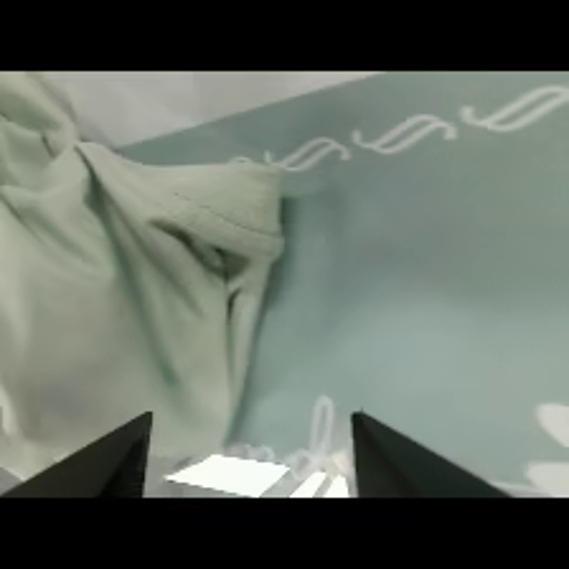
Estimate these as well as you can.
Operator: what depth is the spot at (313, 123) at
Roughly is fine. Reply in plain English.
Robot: From the viewpoint of this photo, the spot at (313, 123) is 203 mm away.
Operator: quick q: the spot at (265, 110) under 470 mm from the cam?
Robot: yes
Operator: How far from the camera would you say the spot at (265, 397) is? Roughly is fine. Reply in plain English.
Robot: In camera coordinates, the spot at (265, 397) has a depth of 256 mm.
